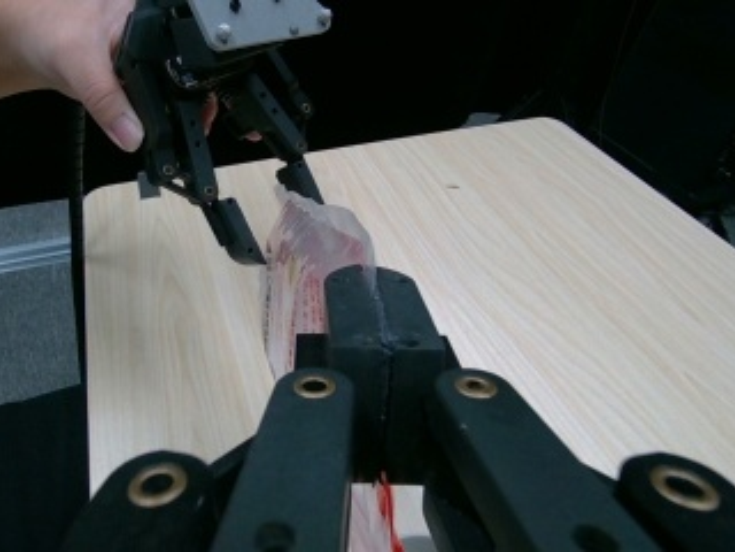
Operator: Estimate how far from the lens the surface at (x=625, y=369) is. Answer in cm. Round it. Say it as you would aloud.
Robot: forty centimetres
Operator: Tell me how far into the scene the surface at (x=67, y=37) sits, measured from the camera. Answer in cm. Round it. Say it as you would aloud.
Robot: twenty-three centimetres
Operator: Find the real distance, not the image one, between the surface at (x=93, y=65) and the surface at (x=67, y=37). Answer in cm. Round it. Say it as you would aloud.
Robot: two centimetres
